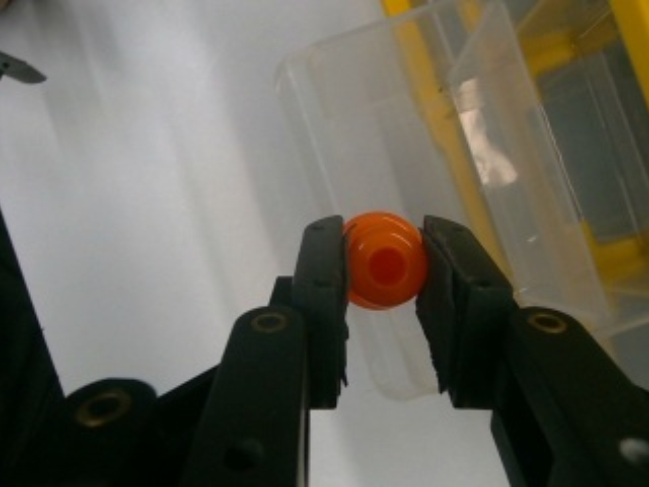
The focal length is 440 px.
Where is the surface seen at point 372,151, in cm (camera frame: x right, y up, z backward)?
(3.7, 7.1, -33.8)

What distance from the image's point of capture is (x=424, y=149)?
1.107ft

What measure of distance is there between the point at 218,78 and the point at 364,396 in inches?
10.53

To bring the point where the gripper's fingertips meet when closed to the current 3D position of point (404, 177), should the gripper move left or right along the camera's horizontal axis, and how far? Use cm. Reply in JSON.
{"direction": "right", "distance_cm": 4.7}

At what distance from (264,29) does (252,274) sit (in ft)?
0.62

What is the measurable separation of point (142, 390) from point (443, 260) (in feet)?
0.19

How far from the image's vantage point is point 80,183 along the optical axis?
339 millimetres

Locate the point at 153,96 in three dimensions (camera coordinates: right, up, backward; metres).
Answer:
(-0.129, 0.111, -0.339)

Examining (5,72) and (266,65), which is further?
(266,65)

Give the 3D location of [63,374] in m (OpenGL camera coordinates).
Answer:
(-0.193, -0.097, -0.337)

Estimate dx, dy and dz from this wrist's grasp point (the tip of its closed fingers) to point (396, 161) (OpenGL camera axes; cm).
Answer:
(4.1, 7.0, -22.6)

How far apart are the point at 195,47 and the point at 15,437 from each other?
0.36 m

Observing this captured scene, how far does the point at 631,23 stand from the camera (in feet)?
0.42

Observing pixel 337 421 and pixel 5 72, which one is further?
pixel 337 421

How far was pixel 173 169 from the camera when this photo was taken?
33.9cm

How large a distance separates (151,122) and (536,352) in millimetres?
337

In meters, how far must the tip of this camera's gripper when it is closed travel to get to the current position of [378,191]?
0.23

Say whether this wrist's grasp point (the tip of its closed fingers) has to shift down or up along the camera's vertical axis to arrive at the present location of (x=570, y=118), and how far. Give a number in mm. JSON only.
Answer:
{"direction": "up", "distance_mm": 74}

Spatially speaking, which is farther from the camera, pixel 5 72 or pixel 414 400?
pixel 414 400

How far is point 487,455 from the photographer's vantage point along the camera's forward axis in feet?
1.10

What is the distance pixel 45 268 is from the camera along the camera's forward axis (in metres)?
0.34

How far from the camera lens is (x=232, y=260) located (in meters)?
0.34

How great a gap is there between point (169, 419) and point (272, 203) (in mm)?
279

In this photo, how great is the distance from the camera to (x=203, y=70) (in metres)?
0.34

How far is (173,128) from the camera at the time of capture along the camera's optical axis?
33.9cm
